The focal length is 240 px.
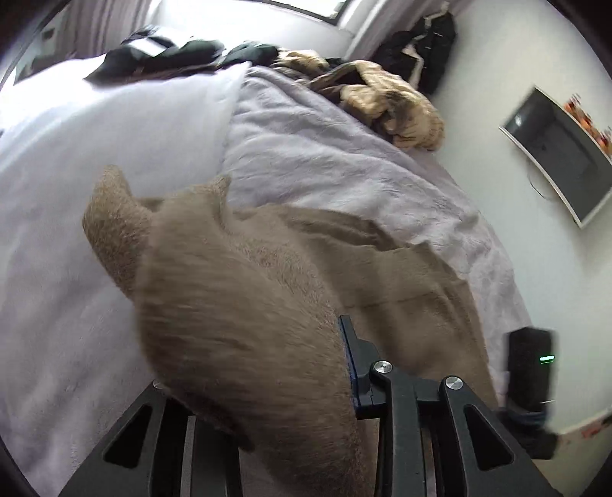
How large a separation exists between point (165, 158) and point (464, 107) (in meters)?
1.742

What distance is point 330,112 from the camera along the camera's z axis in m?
0.475

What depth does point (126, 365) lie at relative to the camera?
109 mm

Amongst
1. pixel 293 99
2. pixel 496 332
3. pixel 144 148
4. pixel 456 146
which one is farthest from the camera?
pixel 456 146

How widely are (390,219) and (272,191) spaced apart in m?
0.175

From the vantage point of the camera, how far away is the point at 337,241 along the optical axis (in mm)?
246

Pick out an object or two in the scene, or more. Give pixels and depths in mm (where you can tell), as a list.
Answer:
- tan knit sweater [244, 324]
- lavender blanket [344, 153]: 361 mm

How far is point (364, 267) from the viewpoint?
9.53 inches

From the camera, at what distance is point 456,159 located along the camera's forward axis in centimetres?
122.4

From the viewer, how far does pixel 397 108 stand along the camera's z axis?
0.466m

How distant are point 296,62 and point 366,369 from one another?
0.902 m

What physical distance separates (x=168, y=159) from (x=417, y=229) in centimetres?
37.2

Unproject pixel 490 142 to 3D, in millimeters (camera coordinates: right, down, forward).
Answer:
(1103, -709, 963)

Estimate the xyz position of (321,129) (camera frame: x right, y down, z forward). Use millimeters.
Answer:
(26, -252, 402)

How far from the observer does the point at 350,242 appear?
0.264 meters

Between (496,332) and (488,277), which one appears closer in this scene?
(496,332)

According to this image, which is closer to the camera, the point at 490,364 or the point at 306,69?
the point at 490,364

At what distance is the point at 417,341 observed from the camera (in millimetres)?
220
